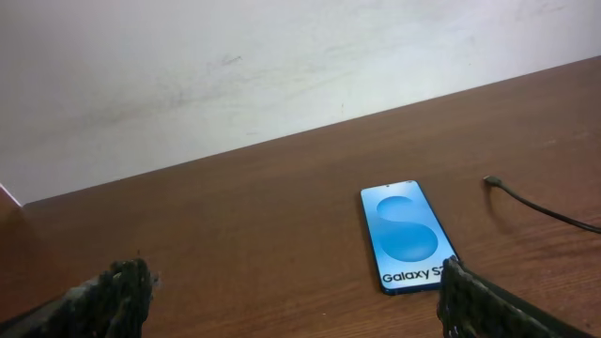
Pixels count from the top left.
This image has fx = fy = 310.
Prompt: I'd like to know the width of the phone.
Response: The real-world width of the phone is close to 7.3 centimeters.

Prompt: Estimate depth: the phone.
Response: The distance from the camera to the phone is 30.4 centimeters.

